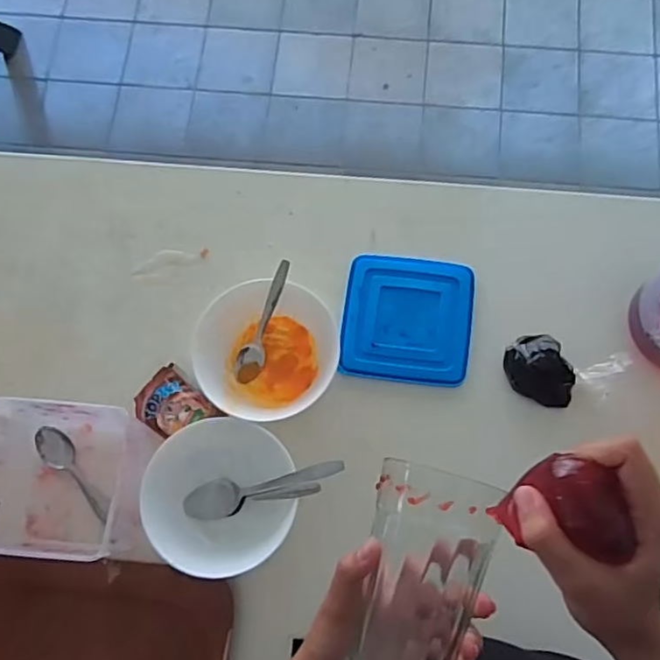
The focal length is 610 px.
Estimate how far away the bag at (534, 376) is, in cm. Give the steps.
Edge pixels: (542, 334), (543, 407)
Physical span parallel to the image plane: about 7.5 cm
Apparent span = sqrt((543 - 542)^2 + (407 - 334)^2) = 73 px
Distance = focal length * physical span / apparent span = 610 * 7.5 / 73 = 62.7 cm
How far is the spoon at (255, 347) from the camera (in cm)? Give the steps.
Edge pixels: (284, 260), (242, 385)
Physical span parallel to the image plane: about 13.8 cm
Apparent span = sqrt((284 - 242)^2 + (385 - 260)^2) = 132 px
Distance = focal length * physical span / apparent span = 610 * 13.8 / 132 = 63.8 cm
